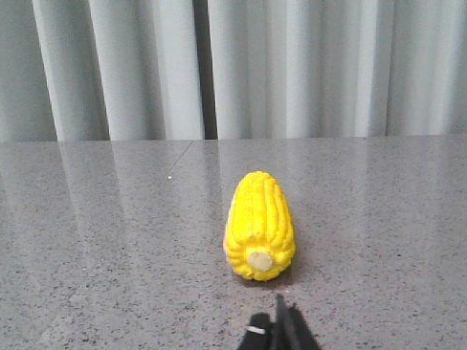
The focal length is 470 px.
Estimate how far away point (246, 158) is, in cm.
65.1
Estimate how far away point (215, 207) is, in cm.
47.6
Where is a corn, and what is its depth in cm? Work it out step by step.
Pixel: (258, 238)
Edges: (226, 226), (292, 226)
Size in the image = 292 - 226 = 66 px
Physical size ≈ 4.8 cm
Depth = focal length · physical size / size in the image = 470 · 4.8 / 66 = 34.2 cm
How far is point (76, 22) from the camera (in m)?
0.712
